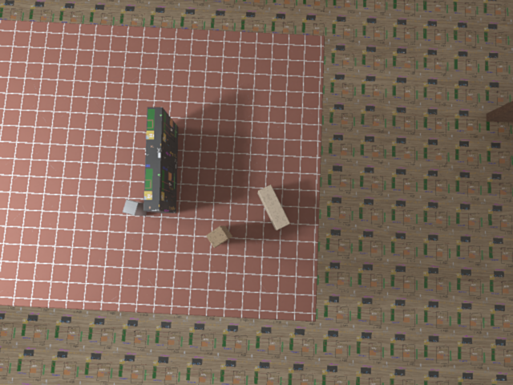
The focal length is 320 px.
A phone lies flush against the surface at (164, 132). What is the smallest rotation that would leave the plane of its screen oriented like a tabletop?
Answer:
88°
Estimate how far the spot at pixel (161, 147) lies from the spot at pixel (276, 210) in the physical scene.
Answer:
0.238 meters
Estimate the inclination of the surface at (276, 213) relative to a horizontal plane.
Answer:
0°
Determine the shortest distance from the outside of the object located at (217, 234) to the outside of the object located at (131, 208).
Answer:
0.144 meters
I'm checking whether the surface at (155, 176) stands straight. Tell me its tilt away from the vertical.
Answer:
90°
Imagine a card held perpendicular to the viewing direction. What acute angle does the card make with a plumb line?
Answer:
84°
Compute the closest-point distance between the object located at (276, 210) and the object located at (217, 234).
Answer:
0.086 meters
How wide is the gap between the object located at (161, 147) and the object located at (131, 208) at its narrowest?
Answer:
0.029 meters
